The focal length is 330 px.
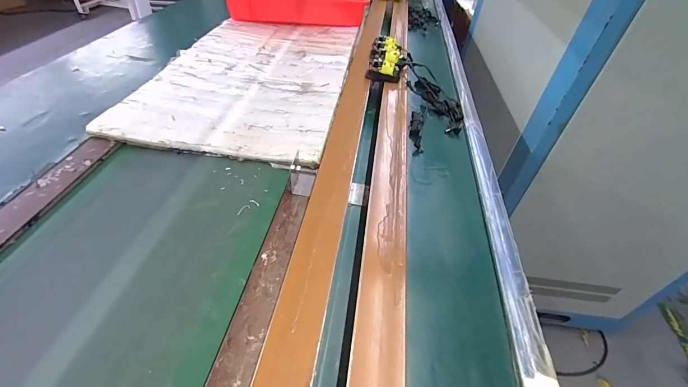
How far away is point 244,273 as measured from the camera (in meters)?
0.40

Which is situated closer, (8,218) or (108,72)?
(8,218)

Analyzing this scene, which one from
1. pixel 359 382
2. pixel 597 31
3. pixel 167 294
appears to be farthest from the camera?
pixel 597 31

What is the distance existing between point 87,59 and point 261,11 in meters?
0.49

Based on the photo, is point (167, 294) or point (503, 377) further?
point (167, 294)

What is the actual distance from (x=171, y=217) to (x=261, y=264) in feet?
0.52

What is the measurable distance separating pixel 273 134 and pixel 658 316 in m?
1.65

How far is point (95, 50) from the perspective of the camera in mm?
849

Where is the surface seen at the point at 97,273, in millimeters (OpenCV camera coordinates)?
(-287, 93, 384)

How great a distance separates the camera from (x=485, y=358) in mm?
355

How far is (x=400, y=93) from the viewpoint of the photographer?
677mm

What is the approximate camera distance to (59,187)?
48.2 centimetres

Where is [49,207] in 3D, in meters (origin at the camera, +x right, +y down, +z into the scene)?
(-0.410, 0.019, 0.460)

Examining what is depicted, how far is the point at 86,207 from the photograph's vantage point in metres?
0.46

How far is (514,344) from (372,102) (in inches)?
20.62

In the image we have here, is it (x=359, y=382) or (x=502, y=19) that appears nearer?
(x=359, y=382)

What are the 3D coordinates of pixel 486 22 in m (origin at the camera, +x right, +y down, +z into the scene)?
(0.479, -0.575, 1.111)

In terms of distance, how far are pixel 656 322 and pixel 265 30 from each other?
70.00 inches

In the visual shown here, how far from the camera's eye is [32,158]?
0.52 m

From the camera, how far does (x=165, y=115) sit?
1.993 feet

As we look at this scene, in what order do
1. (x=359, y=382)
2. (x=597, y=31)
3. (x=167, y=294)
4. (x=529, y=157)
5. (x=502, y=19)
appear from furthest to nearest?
(x=502, y=19) → (x=529, y=157) → (x=597, y=31) → (x=167, y=294) → (x=359, y=382)

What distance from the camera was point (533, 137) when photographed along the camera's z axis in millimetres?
708

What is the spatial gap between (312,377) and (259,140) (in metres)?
0.41
